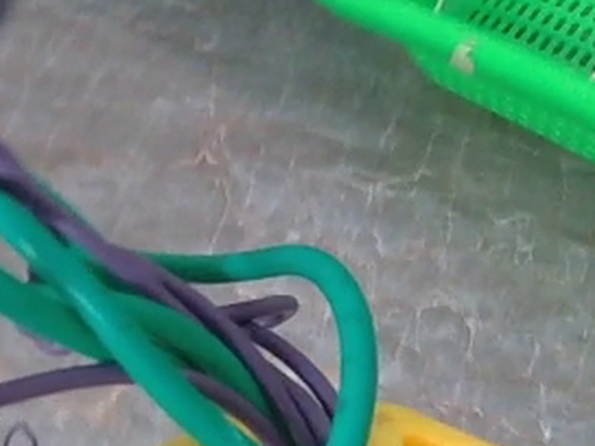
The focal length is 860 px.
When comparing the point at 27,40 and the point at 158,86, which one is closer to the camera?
the point at 158,86

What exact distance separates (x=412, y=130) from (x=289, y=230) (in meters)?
0.070

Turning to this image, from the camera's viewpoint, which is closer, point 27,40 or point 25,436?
point 25,436

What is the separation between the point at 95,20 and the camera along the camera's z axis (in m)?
0.472

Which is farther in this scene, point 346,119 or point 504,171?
point 346,119

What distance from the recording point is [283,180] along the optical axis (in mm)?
385

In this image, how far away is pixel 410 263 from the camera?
34.7 cm

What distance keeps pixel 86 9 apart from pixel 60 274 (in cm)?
43.2

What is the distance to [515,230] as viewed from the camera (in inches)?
13.34

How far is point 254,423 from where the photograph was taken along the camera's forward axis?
83 millimetres

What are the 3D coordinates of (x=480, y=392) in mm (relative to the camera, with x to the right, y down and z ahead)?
(67, 61, 316)

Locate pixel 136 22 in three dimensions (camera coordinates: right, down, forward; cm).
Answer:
(-8.7, -10.9, 46.2)

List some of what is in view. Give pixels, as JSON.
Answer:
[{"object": "green cable", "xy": [51, 270]}]

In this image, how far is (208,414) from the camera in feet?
0.251

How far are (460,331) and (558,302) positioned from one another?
0.126 ft

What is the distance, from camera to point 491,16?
0.383 m

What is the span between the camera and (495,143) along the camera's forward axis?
36.0 centimetres

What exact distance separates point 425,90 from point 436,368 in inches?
5.04
